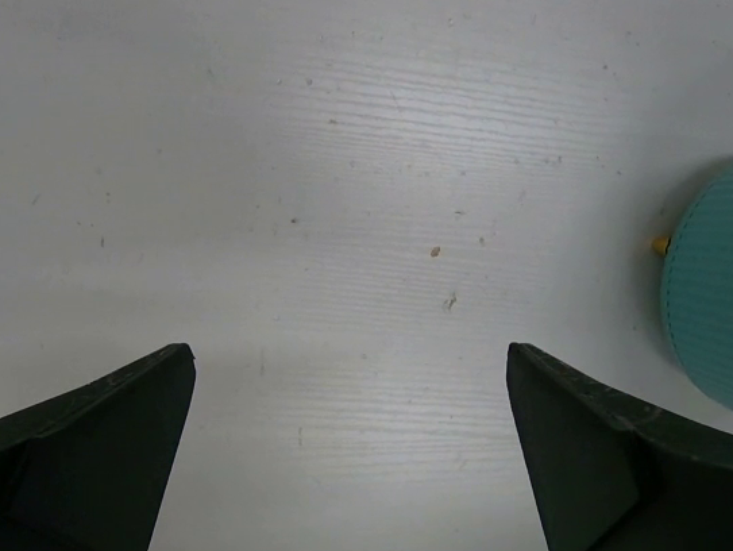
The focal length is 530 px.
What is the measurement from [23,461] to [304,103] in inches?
7.75

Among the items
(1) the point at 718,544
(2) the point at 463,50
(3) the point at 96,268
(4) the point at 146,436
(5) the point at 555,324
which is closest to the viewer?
(1) the point at 718,544

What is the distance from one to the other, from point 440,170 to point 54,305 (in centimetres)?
18.7

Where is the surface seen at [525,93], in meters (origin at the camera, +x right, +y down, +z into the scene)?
(0.078, -0.089, 0.261)

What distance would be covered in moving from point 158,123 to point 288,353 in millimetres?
118

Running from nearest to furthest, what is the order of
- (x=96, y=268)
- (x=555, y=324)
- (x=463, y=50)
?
(x=96, y=268), (x=463, y=50), (x=555, y=324)

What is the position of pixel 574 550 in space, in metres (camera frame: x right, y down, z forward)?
(0.041, 0.054, 0.101)

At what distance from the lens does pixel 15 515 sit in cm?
7.5

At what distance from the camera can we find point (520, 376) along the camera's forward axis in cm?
13.8

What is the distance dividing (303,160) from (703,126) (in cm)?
21.4

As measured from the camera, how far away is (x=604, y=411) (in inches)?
3.61

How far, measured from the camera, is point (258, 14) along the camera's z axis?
9.21 inches

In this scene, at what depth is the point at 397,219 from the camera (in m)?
0.256

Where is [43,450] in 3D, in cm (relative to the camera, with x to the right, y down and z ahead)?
(-5.1, 2.8, 8.2)

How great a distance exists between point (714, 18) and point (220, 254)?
0.278 metres

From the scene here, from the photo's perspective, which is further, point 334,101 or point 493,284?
point 493,284

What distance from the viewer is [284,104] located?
240mm

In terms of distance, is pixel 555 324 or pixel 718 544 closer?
pixel 718 544

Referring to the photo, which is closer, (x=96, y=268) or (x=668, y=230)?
(x=96, y=268)

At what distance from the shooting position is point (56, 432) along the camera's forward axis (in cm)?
8.5

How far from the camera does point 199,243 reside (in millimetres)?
240

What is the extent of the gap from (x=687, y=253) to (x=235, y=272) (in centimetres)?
21.4

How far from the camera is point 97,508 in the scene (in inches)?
3.84
